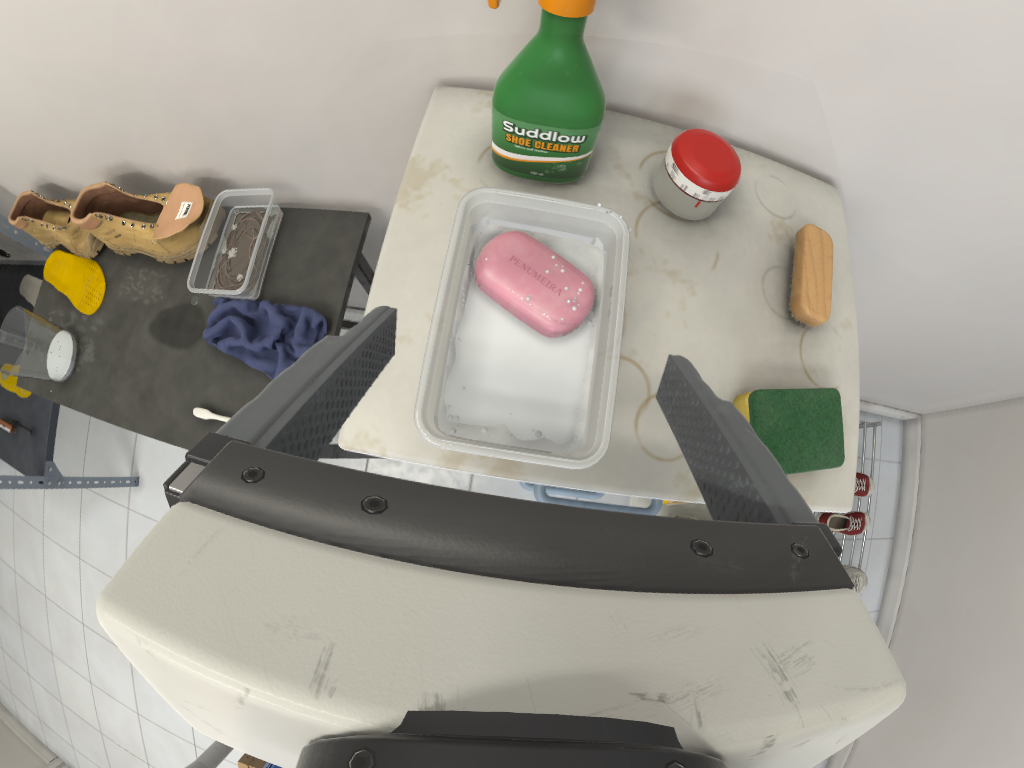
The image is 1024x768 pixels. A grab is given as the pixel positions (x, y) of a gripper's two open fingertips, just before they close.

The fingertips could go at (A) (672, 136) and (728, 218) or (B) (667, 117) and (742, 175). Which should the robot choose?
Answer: A

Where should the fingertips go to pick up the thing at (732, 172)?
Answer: [[655, 147], [735, 206]]

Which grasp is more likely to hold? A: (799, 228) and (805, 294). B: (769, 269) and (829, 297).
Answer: B

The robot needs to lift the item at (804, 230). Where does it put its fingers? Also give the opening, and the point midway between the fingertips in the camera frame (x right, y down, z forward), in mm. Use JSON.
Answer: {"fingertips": [[772, 292], [819, 337]], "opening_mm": 62, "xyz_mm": [247, -60, 330]}

